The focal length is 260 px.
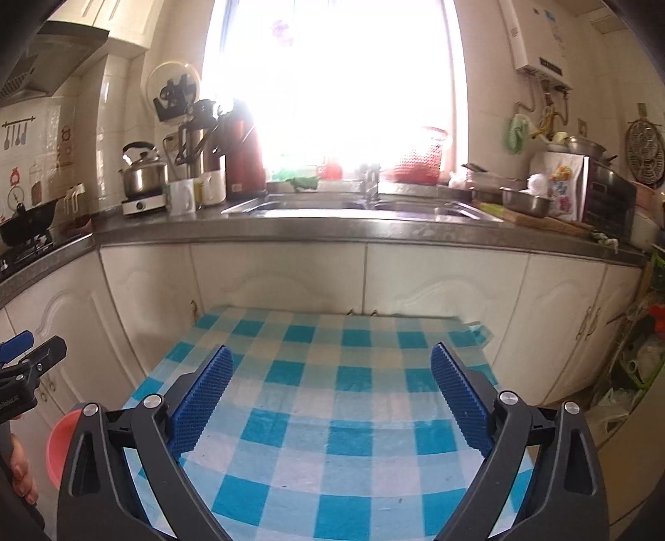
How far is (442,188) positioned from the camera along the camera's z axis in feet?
2.977

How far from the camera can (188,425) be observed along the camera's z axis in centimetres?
6.8

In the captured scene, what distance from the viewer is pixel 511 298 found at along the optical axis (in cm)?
52.7

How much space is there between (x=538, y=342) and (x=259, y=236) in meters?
0.826

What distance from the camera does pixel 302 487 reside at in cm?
20.8

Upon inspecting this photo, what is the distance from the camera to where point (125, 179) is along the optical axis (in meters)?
0.671

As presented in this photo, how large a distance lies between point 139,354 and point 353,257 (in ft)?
2.817

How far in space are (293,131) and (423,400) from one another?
1.040 m

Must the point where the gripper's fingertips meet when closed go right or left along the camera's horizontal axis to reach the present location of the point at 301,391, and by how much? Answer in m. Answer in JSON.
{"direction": "left", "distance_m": 0.050}

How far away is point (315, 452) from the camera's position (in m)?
0.256

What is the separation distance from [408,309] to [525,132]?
2.972 ft

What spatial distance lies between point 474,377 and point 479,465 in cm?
26.3

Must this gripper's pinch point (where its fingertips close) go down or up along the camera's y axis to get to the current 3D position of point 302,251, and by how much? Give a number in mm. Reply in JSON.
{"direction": "up", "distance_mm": 87}

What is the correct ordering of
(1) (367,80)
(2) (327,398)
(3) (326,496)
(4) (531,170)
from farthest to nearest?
(1) (367,80) → (4) (531,170) → (2) (327,398) → (3) (326,496)

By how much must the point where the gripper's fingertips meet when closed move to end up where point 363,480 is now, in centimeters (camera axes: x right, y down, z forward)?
(3.2, 19.2, 8.9)

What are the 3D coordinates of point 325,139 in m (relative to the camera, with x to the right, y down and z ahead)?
(-0.038, -0.573, 0.974)

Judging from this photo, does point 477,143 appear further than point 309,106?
No

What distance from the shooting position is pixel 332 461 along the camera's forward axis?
0.798ft

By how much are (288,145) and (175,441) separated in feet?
3.525

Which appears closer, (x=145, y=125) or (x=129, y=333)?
(x=129, y=333)

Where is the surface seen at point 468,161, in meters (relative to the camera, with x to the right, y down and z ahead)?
(0.548, -0.466, 0.871)

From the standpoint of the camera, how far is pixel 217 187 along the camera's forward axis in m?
0.689

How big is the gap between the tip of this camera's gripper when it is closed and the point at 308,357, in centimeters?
32.1

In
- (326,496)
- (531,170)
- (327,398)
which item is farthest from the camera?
(531,170)

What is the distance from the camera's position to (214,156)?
0.789 m

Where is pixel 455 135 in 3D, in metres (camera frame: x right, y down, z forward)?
(0.545, -0.633, 0.935)
